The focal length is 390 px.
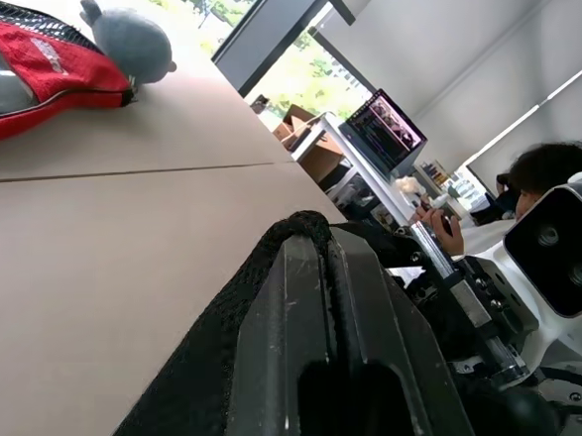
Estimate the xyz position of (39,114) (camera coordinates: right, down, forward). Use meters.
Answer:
(-0.175, -0.072, 0.275)

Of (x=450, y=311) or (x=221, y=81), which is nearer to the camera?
(x=450, y=311)

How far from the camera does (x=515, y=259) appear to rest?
6.63 inches

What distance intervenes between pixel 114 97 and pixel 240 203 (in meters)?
0.159

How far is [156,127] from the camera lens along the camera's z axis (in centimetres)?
41.4

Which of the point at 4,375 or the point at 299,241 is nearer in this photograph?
the point at 299,241

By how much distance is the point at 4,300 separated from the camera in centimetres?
18.8

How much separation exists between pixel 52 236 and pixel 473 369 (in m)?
0.230

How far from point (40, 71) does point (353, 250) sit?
0.315 meters

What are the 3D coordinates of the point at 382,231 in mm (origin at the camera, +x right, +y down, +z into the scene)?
(41, 6, 180)

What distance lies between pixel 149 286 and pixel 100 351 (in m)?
0.060

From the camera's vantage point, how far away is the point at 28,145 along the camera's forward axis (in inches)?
10.47

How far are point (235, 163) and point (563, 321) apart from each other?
380 millimetres

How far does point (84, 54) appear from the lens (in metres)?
0.350

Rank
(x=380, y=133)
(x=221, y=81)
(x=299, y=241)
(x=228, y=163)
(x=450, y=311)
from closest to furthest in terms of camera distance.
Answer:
(x=299, y=241)
(x=450, y=311)
(x=228, y=163)
(x=221, y=81)
(x=380, y=133)

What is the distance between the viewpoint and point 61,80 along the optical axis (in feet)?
1.004

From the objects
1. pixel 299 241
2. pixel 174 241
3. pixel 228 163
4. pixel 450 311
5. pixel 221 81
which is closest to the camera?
pixel 299 241

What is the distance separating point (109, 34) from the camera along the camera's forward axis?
39.5cm

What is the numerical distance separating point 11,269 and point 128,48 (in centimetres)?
28.0

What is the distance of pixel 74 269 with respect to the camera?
22.8 centimetres

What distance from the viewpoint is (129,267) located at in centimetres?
25.9

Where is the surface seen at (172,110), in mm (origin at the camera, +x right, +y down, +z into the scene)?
(-140, -126, 471)

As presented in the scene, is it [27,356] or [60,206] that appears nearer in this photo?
[27,356]
